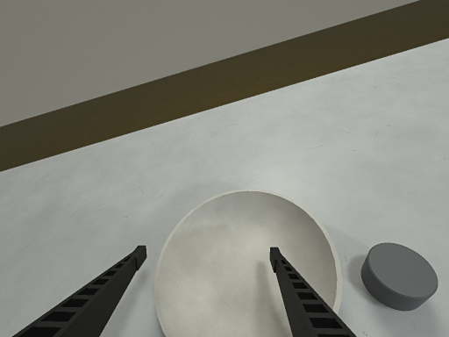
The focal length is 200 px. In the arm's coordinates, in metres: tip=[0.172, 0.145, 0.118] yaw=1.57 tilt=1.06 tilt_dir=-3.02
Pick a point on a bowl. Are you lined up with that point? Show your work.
Bowl: pixel (235, 267)
Going straight down, the gripper lands at: (219, 273)
Error right in the picture: about 0.014 m
Error up in the picture: about 0.005 m
Picture right, in the arm's axes = (cos(yaw), sin(yaw)) = (cos(1.57), sin(1.57)) = (0.001, 1.000)
Picture up, in the arm's axes = (-sin(yaw), cos(yaw)) = (-1.000, 0.001)
Move = error right * picture right + error up * picture up = 0.014 * (0.001, 1.000) + 0.005 * (-1.000, 0.001) = (-0.005, 0.014) m
Goal = tip + move = (0.172, 0.145) + (-0.005, 0.014) = (0.167, 0.159) m
Length of the move = sqrt((-0.005)^2 + 0.014^2) = 0.015 m
Lined up (within 0.02 m)? 0.015 < 0.02, so yes
